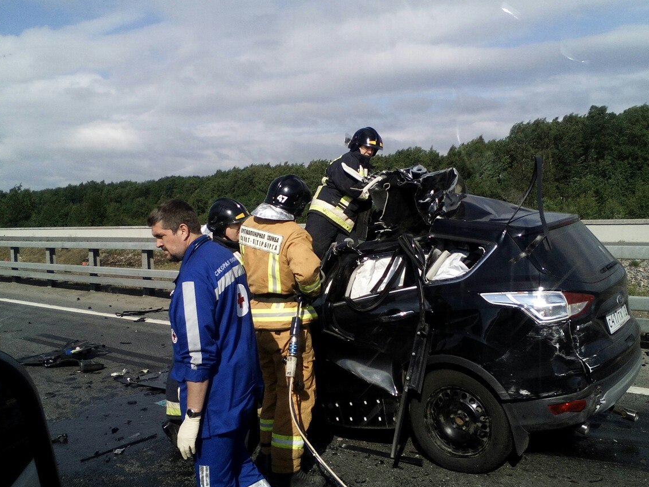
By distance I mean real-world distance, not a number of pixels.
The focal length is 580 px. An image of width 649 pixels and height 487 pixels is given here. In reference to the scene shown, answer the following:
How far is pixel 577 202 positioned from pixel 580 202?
0.43m

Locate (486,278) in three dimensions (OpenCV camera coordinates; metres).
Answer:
(1.02, 0.22, 3.64)

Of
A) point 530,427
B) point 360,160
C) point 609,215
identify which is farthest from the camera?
point 609,215

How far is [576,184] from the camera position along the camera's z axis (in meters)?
12.0

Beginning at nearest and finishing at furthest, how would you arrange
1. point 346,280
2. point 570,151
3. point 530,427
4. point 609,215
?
point 530,427 → point 346,280 → point 570,151 → point 609,215

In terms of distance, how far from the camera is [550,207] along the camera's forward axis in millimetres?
6102

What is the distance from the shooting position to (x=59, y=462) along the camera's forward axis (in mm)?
4233

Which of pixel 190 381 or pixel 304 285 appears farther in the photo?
pixel 304 285

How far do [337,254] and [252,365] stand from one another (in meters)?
1.67

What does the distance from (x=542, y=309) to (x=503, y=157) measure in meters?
3.05

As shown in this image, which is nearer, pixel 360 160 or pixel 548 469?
pixel 548 469

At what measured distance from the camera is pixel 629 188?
55.8 ft

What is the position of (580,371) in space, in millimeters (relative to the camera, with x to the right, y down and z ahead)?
(1487, 742, 3359)

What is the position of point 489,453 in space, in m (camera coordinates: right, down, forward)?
(1.03, 1.30, 3.60)

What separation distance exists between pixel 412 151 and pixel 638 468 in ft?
46.3

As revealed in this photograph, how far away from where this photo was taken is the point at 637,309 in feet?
19.9

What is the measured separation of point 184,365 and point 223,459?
1.59 feet

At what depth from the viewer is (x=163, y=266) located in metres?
17.4

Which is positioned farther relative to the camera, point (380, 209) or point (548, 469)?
point (380, 209)

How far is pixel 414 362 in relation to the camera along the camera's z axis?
12.3 feet

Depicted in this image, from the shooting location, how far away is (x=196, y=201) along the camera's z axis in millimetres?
26824

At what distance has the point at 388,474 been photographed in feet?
12.6

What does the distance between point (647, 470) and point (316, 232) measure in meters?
3.53
